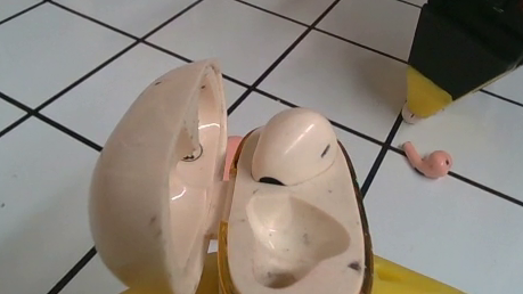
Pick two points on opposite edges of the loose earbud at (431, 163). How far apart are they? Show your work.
Real size ≈ 2.7 cm
Endpoints: (405, 156), (450, 168)
Apparent size = √((450 − 405)² + (168 − 156)²) = 47 px
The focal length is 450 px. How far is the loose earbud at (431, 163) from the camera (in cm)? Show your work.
Distance = focal length × real size ÷ apparent size = 450 × 2.7 ÷ 47 = 25.9 cm
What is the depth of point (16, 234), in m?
0.218
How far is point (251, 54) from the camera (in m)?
0.348
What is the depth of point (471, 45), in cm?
24.7
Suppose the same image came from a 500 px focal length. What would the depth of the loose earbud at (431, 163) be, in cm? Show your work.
Distance = focal length × real size ÷ apparent size = 500 × 2.7 ÷ 47 = 28.7 cm
